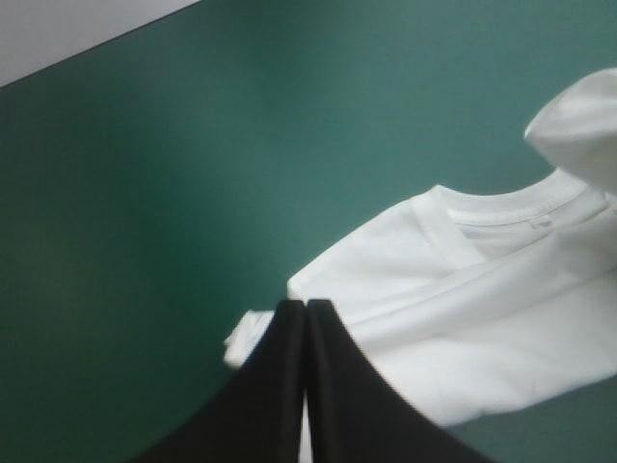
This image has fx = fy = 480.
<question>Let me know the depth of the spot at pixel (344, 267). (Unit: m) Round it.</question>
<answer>0.37 m</answer>
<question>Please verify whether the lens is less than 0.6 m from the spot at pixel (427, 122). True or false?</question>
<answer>True</answer>
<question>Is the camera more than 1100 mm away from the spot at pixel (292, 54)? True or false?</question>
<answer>False</answer>
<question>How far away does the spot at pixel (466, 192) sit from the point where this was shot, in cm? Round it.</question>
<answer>39 cm</answer>
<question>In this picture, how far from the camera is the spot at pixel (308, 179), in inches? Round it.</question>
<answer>16 in</answer>
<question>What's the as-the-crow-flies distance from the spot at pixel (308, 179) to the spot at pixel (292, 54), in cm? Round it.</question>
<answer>14 cm</answer>
